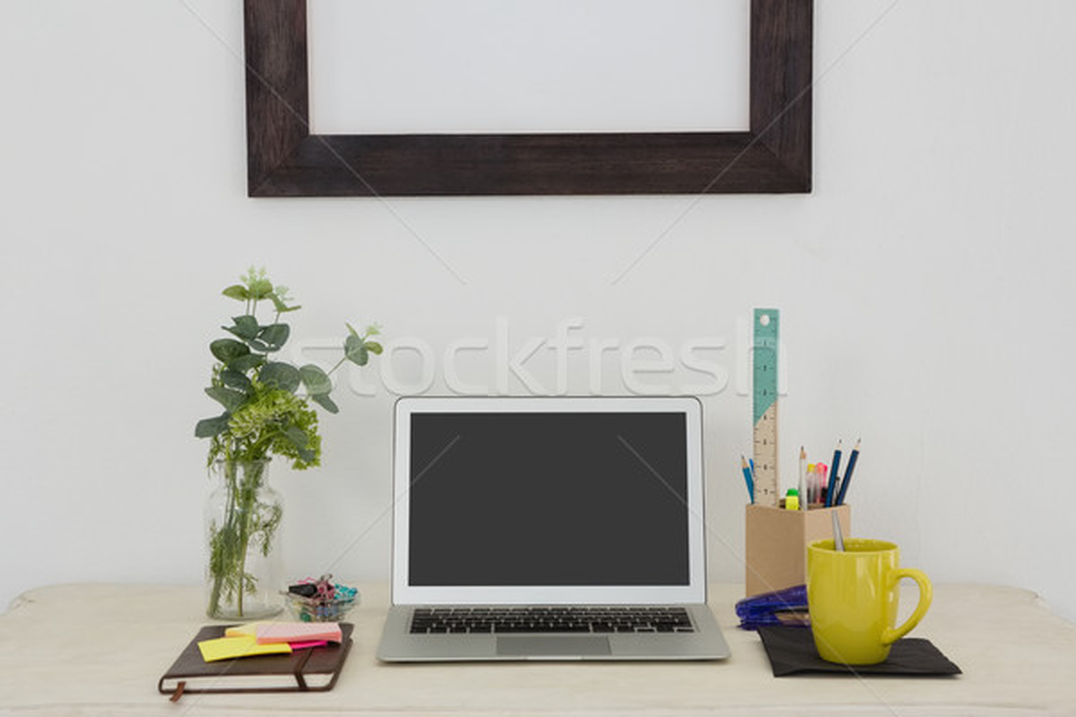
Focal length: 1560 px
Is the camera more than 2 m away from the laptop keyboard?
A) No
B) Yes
A

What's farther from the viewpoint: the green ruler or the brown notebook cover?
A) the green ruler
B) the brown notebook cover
A

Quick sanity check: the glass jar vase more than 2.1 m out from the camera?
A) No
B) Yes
A

